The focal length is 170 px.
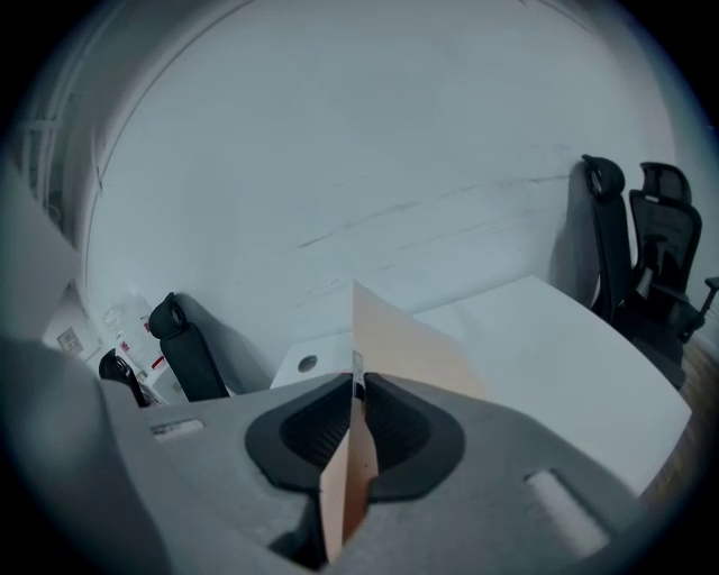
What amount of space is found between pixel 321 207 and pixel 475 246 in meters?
0.454

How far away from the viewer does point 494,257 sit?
0.450m

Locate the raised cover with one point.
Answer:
[399,338]

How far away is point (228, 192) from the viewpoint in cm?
39.4

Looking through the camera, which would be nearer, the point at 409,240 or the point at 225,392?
the point at 409,240

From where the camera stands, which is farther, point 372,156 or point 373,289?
point 373,289

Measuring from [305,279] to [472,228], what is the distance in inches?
20.38

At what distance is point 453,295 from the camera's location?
1.669 ft

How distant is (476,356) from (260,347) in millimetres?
766

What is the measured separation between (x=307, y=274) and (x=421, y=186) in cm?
40.3

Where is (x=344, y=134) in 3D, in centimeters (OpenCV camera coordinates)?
(-3.8, -38.1, 33.8)

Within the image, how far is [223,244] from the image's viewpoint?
18.17 inches

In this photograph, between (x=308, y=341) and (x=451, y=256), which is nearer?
(x=451, y=256)

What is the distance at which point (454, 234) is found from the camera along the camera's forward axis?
431 millimetres

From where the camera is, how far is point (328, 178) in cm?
38.6

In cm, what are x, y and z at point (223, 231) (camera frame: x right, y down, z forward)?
(-43.7, -17.7, 44.4)

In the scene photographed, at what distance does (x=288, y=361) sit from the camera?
1.713ft

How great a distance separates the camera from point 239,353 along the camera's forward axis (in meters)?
0.669
